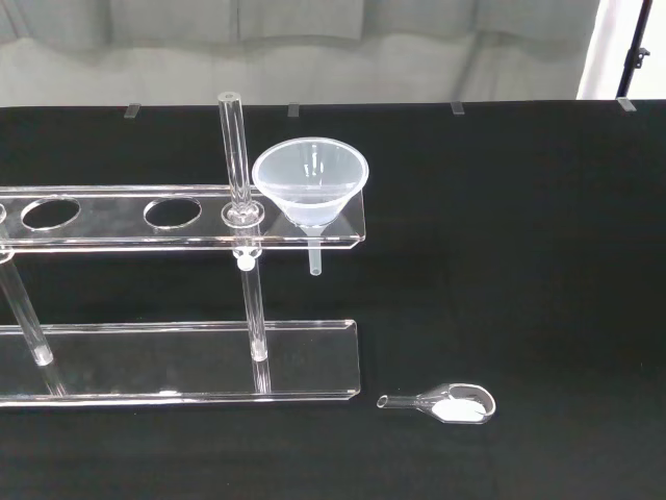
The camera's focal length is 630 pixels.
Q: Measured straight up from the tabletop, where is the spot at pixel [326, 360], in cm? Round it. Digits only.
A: 0
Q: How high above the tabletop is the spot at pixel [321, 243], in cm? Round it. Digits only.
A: 18
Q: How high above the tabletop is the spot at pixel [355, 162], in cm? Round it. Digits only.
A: 22
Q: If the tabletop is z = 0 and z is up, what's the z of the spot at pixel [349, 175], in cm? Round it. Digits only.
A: 21
